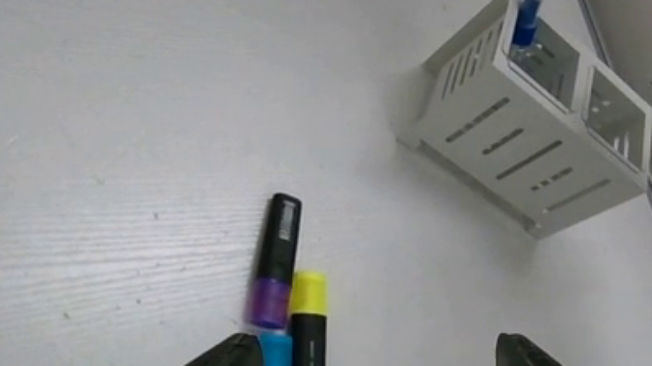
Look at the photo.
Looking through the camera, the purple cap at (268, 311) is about 44.9 centimeters away.
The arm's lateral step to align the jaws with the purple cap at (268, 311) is 8.7 centimeters left.
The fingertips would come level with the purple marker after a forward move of 21.1 centimeters.
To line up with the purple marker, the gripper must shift left.
